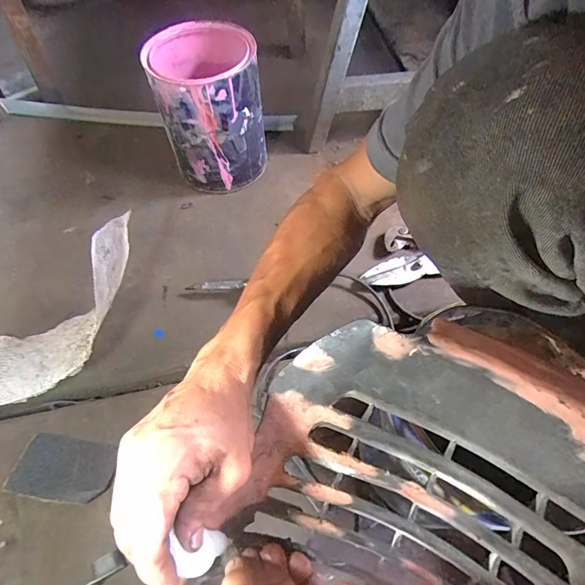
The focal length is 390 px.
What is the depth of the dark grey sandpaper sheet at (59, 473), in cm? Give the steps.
Edges: (17, 461), (112, 480)
Physical span: about 11.6 cm
Span in the image = sqrt((112 - 17)^2 + (480 - 461)^2) = 97 px
Depth = focal length * physical span / span in the image = 390 * 11.6 / 97 = 46.6 cm
